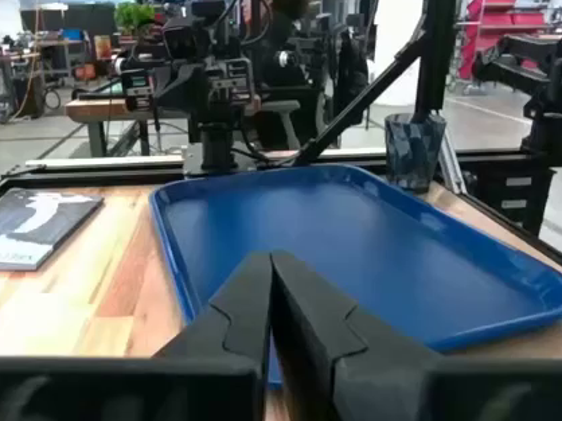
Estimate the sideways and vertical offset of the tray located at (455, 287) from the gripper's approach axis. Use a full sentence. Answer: The in-plane displacement from the gripper axis to the tray located at (455, 287) amounts to 20.8 cm right and 17.6 cm down.
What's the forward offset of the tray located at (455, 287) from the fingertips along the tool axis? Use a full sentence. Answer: Depth-wise, along the approach, the tray located at (455, 287) lies in front of the fingers by 27.5 cm.
